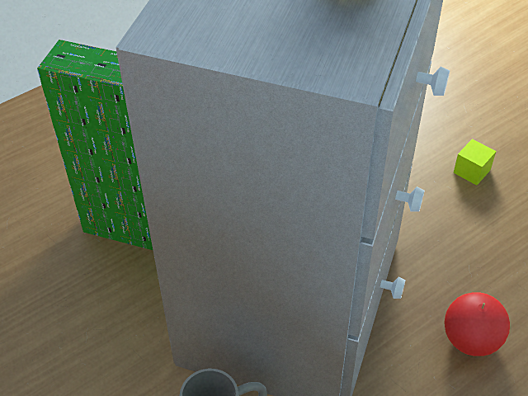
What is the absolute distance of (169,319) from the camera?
3.162 feet

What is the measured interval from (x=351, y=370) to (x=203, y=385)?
0.17 meters

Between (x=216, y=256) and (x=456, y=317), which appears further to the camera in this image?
(x=456, y=317)

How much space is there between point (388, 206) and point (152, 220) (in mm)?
239

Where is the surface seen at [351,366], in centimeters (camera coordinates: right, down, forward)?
(9.8, 19.0, 92.1)

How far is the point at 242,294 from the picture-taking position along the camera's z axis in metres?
0.87

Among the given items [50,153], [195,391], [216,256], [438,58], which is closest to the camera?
[216,256]

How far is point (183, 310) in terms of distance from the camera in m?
0.94

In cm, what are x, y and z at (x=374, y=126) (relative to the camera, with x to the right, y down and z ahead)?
(8.5, -5.5, 63.0)

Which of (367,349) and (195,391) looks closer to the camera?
(195,391)

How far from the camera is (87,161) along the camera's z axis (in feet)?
3.48

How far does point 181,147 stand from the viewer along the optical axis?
0.72m

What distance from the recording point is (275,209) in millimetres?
745

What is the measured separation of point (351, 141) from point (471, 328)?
0.45m

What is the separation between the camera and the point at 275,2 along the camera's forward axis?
70.0 cm

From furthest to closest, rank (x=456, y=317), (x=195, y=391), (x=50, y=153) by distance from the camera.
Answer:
(x=50, y=153) → (x=456, y=317) → (x=195, y=391)

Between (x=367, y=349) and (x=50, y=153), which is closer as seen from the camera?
(x=367, y=349)

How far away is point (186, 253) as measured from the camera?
848 millimetres

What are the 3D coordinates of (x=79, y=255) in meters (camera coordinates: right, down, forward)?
(-0.262, 0.081, 1.164)

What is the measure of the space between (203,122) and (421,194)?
0.970 feet

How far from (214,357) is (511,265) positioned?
0.45m

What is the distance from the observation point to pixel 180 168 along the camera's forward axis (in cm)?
74.7

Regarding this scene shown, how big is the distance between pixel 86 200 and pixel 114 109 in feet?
0.67
